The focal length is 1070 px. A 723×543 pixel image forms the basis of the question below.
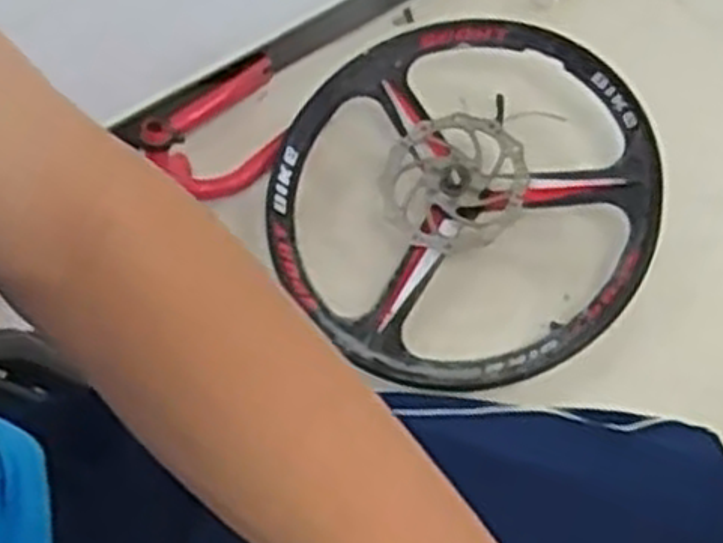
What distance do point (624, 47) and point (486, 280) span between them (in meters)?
0.347

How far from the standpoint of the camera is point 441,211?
1.094 metres

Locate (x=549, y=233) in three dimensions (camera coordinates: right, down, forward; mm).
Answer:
(201, -40, 1137)

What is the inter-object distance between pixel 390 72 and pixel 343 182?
0.152 m

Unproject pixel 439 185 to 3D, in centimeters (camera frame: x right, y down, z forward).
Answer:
(8.0, -8.7, 109.2)

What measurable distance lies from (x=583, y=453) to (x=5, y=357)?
35.6 centimetres

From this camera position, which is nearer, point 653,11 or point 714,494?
point 714,494

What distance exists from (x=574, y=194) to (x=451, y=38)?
0.238 m

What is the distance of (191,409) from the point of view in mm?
352

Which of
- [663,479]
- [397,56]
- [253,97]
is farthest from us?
[253,97]

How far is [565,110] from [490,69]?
10.8 cm

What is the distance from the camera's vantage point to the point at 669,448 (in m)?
0.533

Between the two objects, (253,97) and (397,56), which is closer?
(397,56)

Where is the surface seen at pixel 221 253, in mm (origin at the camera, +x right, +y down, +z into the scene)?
(-46, -6, 358)

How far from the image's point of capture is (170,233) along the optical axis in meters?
0.351

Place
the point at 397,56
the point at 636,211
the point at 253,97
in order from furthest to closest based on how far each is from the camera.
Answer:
the point at 253,97
the point at 397,56
the point at 636,211

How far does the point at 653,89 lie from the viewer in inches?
47.92

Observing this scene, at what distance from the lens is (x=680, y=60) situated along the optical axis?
125.6 cm

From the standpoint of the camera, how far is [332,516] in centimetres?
34.6

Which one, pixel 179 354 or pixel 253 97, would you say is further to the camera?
pixel 253 97

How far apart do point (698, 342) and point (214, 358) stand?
901 millimetres

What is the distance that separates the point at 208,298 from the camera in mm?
350

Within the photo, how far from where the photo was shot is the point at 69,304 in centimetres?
34.6
